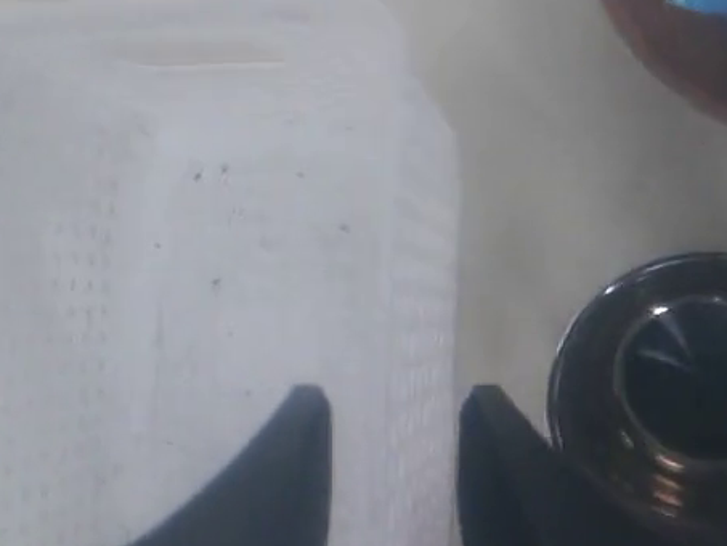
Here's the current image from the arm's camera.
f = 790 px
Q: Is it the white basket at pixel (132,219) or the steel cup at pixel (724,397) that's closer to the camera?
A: steel cup
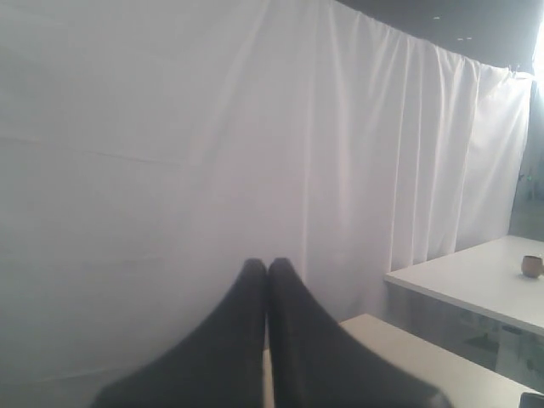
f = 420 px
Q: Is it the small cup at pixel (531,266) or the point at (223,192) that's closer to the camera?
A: point at (223,192)
